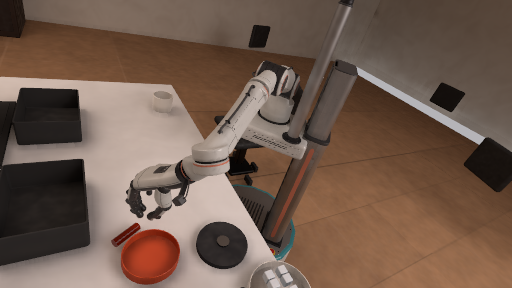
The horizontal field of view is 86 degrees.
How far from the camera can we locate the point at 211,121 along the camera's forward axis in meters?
3.15

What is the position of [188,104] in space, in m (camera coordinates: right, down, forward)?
(-0.820, -0.480, 3.335)

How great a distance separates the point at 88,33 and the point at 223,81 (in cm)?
232.3

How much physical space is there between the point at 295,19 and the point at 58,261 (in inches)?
261.54

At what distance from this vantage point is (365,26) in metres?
7.57

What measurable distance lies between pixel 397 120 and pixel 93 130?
4979 millimetres

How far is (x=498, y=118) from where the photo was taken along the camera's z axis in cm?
537.9

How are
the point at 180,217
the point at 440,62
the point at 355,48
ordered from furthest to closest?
the point at 355,48 > the point at 440,62 > the point at 180,217

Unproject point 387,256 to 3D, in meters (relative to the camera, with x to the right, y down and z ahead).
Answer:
(1.033, 0.884, 2.156)

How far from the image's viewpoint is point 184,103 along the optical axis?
10.921 feet

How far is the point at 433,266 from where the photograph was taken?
2202 millimetres

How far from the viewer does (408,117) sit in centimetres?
530.5

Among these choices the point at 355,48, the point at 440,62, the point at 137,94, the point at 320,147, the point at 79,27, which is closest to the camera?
the point at 320,147

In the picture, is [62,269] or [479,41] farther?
[479,41]

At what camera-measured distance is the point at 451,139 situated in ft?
16.13

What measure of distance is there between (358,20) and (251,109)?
7802 millimetres

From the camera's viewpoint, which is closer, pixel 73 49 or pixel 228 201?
pixel 228 201

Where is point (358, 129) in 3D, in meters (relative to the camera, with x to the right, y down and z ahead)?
(1.543, -0.218, 4.132)

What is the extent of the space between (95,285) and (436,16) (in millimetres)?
7765

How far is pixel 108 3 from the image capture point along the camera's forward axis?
4538mm

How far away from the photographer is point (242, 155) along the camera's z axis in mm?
2374

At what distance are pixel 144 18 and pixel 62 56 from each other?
6.184 ft
